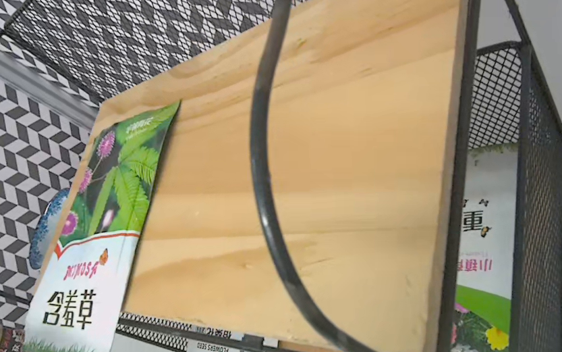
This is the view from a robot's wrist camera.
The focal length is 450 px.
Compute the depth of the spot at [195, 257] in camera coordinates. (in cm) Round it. 19
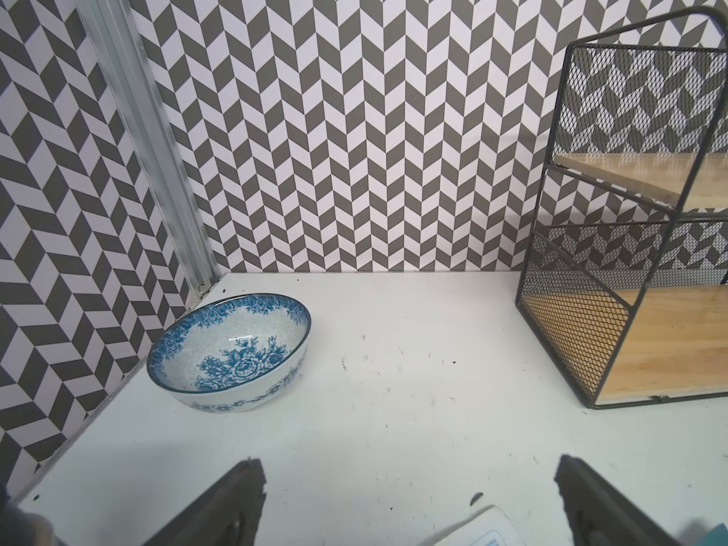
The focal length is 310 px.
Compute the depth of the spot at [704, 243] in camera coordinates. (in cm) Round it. 43
